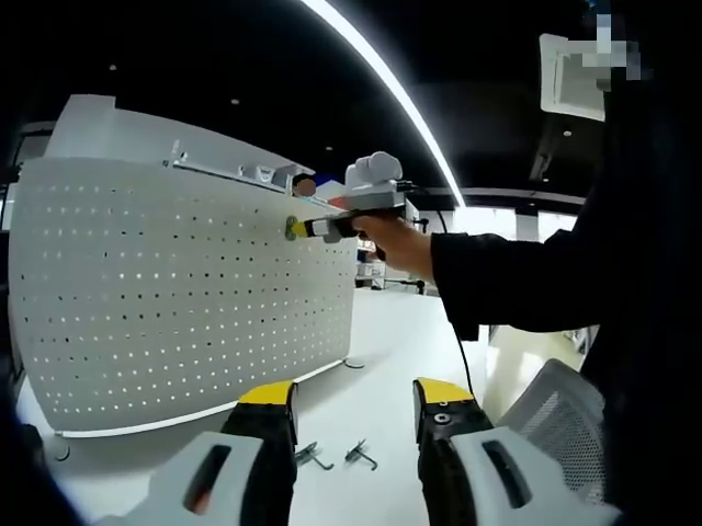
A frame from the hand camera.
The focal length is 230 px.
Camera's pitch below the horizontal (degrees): 1 deg
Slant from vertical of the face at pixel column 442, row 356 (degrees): 90 deg
